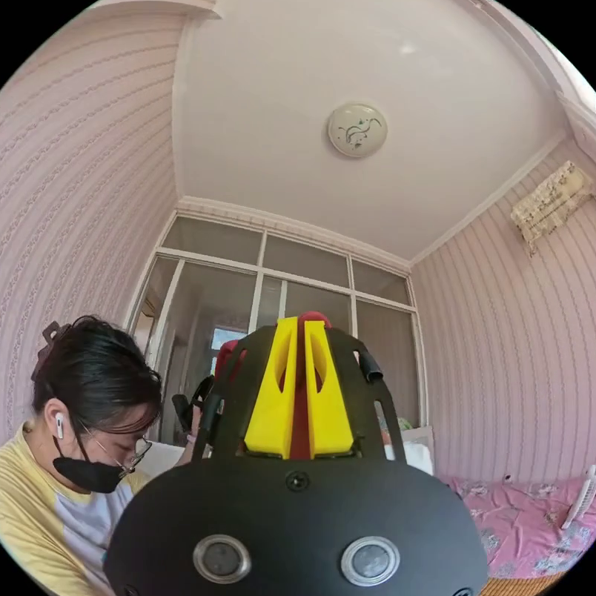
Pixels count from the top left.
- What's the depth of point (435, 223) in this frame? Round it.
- 1.8 m.
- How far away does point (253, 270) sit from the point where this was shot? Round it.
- 2.0 m.
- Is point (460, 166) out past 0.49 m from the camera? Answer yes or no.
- Yes.
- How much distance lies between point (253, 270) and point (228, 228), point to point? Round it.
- 0.6 m.
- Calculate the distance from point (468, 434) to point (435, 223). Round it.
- 2.2 m.
